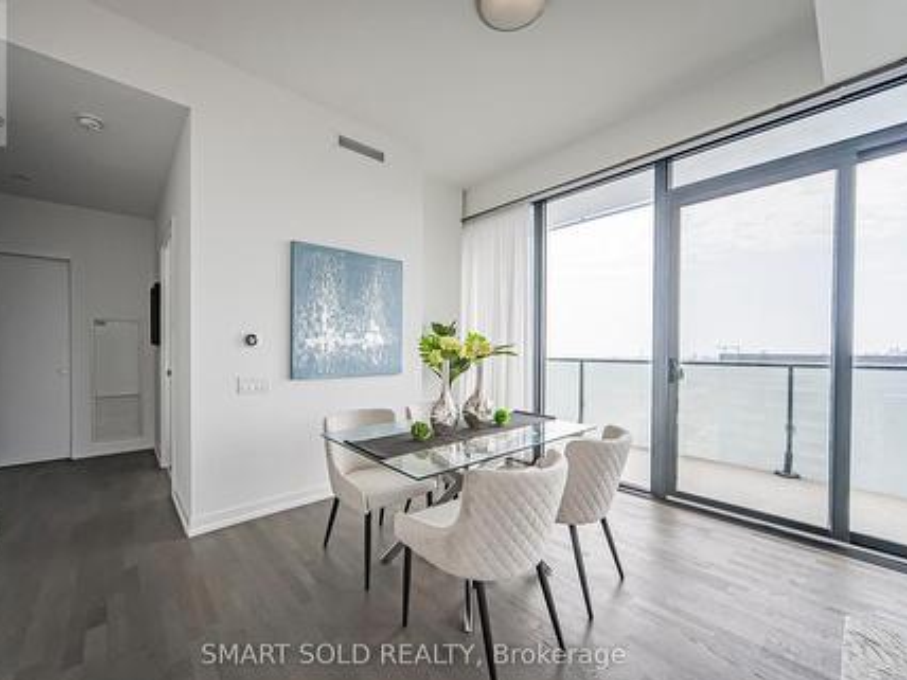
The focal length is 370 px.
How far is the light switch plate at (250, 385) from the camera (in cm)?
274.0
